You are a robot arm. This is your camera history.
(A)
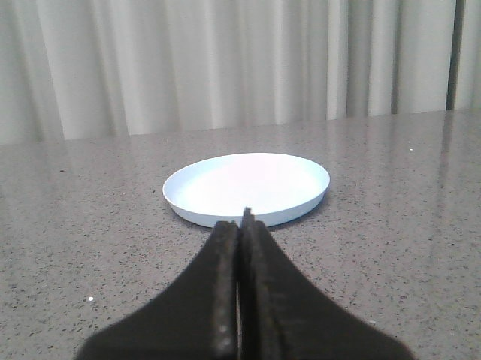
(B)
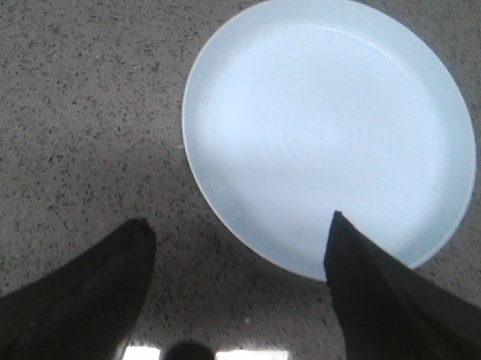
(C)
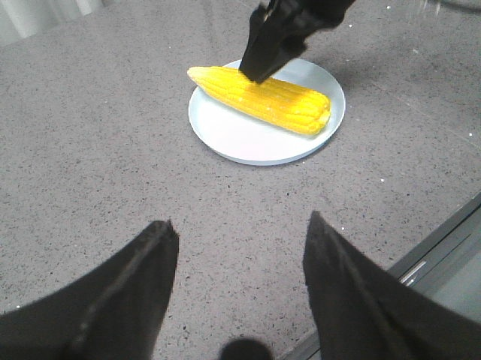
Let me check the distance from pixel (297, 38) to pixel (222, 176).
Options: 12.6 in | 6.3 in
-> 6.3 in
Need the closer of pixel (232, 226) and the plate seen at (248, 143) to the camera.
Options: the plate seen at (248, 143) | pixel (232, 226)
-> pixel (232, 226)
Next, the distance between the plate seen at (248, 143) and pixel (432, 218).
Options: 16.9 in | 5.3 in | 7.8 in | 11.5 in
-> 7.8 in
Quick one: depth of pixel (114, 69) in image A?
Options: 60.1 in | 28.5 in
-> 28.5 in
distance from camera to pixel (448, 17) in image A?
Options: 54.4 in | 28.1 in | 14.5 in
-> 28.1 in
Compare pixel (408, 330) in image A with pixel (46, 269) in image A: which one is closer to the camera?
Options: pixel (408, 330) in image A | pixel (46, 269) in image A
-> pixel (408, 330) in image A
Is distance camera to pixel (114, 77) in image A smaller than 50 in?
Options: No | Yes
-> Yes
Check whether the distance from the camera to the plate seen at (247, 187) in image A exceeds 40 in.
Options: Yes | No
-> No
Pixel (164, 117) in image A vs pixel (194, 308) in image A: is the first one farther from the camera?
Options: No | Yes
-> Yes
